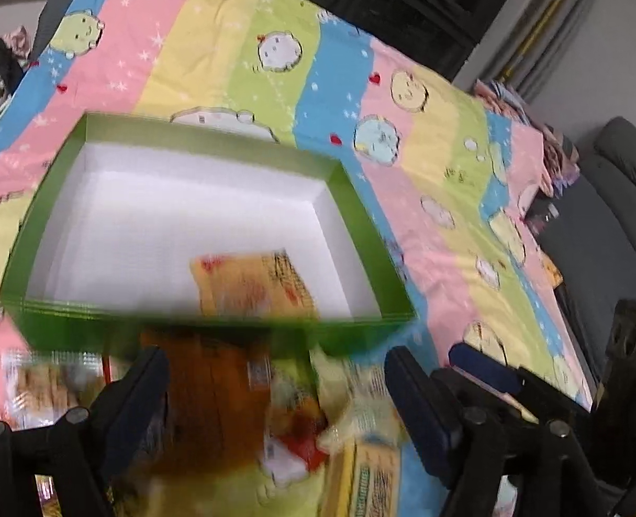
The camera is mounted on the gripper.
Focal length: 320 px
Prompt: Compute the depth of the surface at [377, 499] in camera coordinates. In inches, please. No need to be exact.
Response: 7

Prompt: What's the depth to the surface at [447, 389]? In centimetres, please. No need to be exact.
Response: 8

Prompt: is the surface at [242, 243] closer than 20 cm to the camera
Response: No.

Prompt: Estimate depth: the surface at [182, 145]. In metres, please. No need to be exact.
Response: 0.27

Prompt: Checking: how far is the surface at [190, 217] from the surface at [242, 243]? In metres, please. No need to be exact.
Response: 0.06

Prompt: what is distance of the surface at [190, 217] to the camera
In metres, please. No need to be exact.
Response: 0.28

